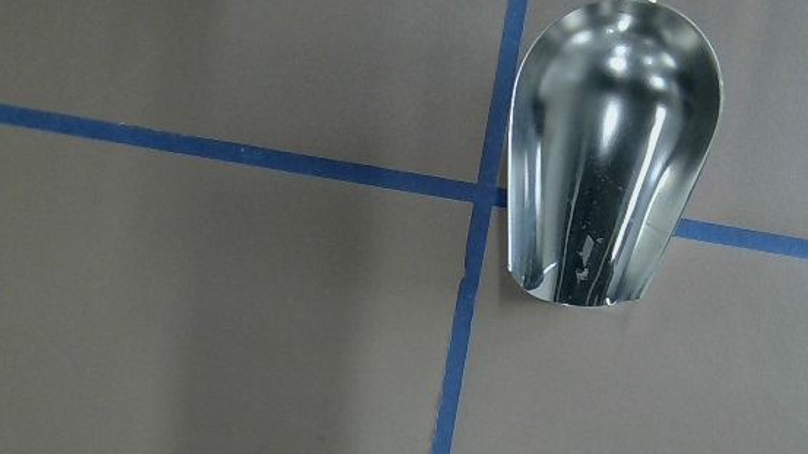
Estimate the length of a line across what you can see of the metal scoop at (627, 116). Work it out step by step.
True span ≈ 9.4 cm
Endpoints: (513, 95), (713, 132)
Span in pixels = sqrt((713 - 513)^2 + (132 - 95)^2) = 203 px
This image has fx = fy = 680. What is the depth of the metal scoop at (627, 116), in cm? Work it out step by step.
Distance = focal length * true span / span in pixels = 680 * 9.4 / 203 = 31.5 cm
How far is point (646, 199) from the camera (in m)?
0.320
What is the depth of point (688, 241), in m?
0.353
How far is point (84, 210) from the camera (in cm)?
34.3
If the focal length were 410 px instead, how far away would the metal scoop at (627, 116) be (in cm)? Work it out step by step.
Distance = focal length * true span / span in pixels = 410 * 9.4 / 203 = 19.0 cm
